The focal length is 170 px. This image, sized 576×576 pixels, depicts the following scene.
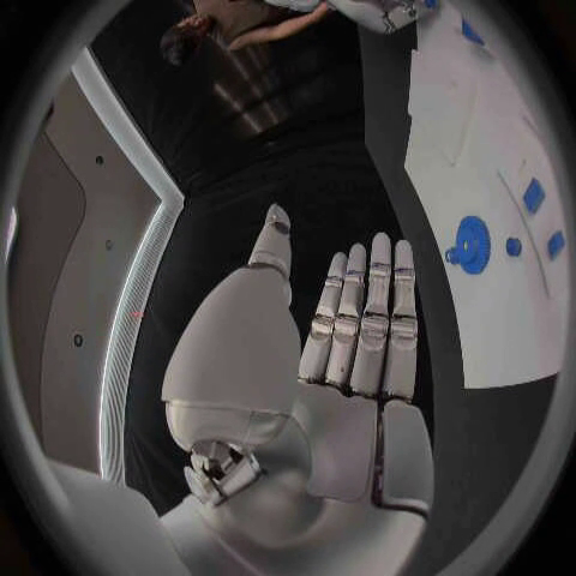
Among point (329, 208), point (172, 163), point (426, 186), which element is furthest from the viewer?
point (172, 163)

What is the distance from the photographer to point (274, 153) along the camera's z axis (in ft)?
3.581

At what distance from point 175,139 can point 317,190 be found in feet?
4.372

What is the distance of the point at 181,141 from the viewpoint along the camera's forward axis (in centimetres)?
101.6

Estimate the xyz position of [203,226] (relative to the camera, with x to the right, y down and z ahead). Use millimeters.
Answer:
(-701, -401, 1163)

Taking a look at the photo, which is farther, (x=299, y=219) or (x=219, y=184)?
(x=219, y=184)

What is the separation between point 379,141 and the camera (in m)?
0.365

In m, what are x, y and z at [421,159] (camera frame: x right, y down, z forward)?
(0.235, -0.186, 0.200)

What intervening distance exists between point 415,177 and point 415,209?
0.186 feet

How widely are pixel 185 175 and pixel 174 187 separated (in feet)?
0.681

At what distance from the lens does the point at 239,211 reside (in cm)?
104.2

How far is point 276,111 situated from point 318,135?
317 millimetres

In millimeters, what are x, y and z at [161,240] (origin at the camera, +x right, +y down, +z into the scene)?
(-1303, -386, 1309)

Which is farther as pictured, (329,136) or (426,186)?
(329,136)

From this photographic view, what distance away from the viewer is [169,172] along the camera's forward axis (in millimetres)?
1282

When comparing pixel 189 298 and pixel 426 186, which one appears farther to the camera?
pixel 189 298

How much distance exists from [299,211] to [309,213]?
0.057m

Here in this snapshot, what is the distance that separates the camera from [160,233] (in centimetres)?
129.9

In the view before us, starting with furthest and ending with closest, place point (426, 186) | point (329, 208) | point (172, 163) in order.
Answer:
point (172, 163)
point (329, 208)
point (426, 186)

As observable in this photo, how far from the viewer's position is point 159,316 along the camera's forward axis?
1.038 metres

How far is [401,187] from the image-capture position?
321 mm

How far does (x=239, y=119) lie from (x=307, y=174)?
62.5 cm

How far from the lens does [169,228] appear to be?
4.533ft
